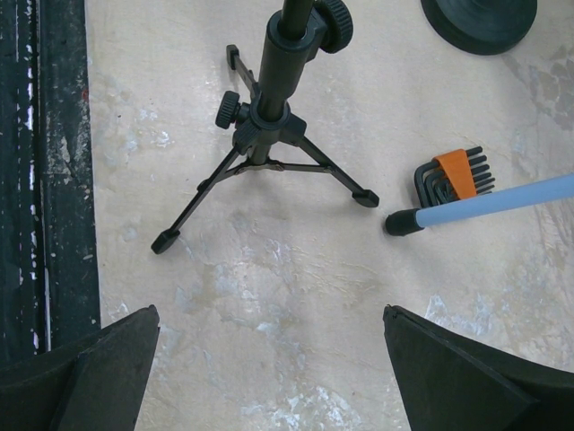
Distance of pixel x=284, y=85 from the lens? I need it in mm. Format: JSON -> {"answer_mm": 173}
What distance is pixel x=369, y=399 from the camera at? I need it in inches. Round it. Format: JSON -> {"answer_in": 11}
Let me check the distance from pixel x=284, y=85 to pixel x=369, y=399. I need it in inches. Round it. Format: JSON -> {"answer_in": 9}
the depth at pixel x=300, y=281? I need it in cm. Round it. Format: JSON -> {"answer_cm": 29}
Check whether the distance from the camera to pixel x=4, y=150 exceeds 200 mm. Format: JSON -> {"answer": true}
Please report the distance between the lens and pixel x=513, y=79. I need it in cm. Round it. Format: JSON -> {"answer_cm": 36}
